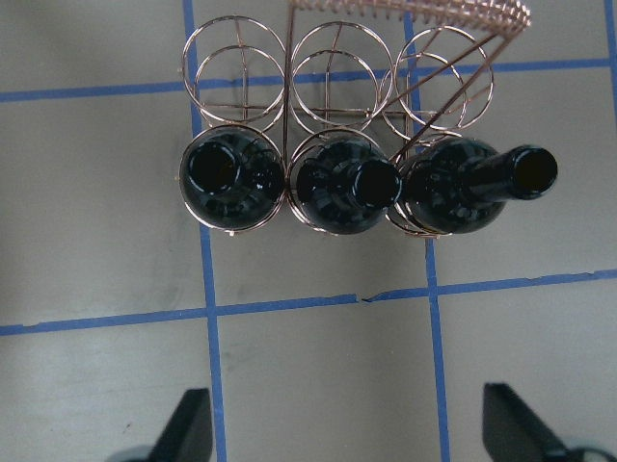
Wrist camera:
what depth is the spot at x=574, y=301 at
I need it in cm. 50 centimetres
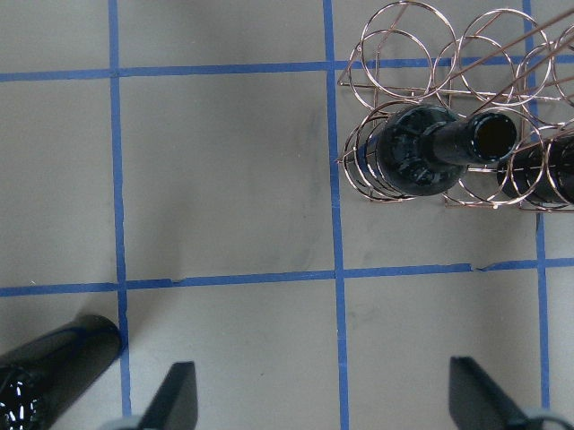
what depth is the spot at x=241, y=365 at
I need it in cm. 47 centimetres
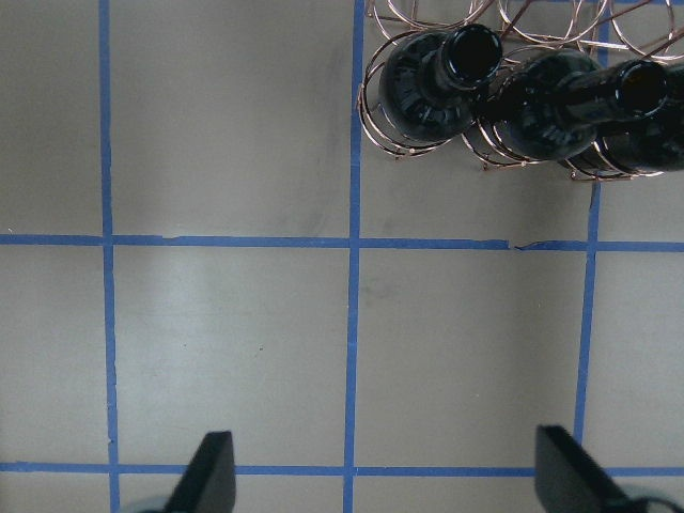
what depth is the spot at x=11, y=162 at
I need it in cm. 48 centimetres
